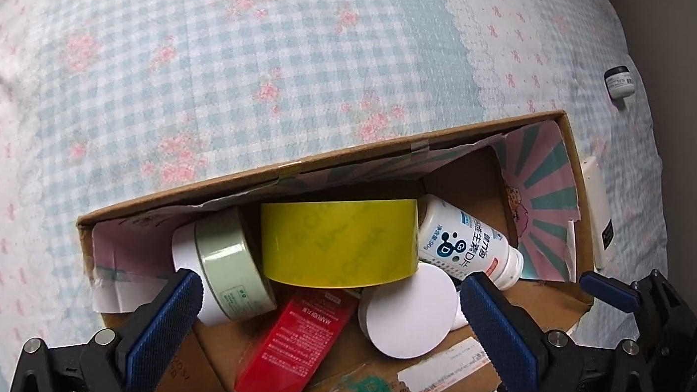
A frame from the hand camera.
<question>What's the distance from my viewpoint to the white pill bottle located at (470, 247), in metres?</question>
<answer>Estimated at 0.201 metres.</answer>
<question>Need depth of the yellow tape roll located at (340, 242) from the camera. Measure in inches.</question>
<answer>I'd say 5.7 inches.</answer>
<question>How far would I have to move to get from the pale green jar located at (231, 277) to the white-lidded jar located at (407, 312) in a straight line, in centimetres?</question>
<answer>They're about 11.3 centimetres apart.</answer>
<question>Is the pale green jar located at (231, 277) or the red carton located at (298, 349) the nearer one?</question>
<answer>The pale green jar, I think.</answer>
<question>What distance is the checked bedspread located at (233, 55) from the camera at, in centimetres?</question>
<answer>Close to 21.8 centimetres.</answer>
